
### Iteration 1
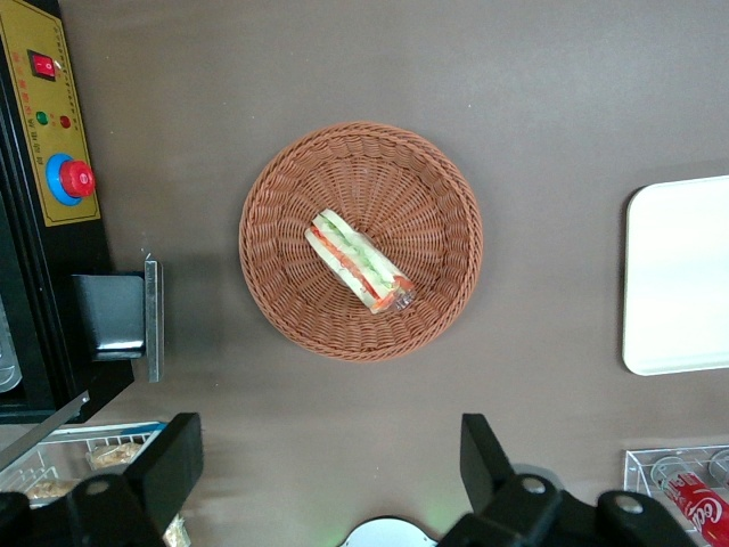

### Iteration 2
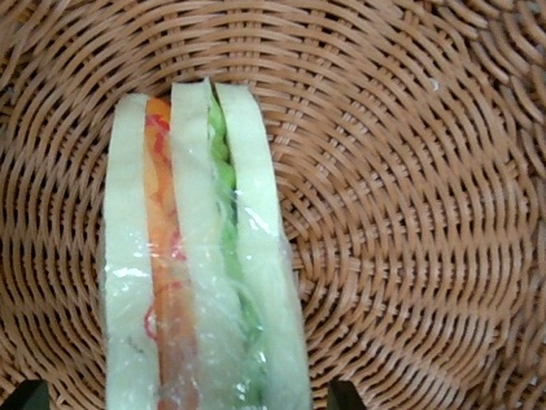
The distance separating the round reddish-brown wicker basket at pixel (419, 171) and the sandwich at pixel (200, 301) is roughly 4 in.
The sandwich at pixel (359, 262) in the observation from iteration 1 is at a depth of 20 in.
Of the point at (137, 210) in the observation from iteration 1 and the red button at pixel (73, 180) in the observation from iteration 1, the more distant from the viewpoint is the point at (137, 210) in the observation from iteration 1.
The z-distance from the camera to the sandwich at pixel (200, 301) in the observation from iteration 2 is 5 in.
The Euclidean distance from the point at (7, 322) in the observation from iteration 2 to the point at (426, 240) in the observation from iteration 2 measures 7 in.
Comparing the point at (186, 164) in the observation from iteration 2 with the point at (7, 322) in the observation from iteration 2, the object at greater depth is the point at (7, 322) in the observation from iteration 2.
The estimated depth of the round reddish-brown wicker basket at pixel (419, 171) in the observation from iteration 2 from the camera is 7 in.
